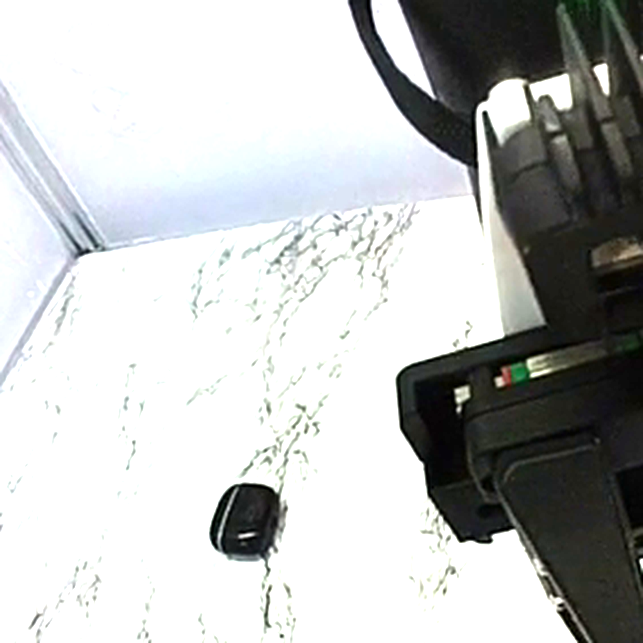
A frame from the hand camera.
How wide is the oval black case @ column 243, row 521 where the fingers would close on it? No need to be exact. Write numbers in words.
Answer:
Five centimetres.
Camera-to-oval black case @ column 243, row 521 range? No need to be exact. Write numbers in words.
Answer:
Fifty centimetres.
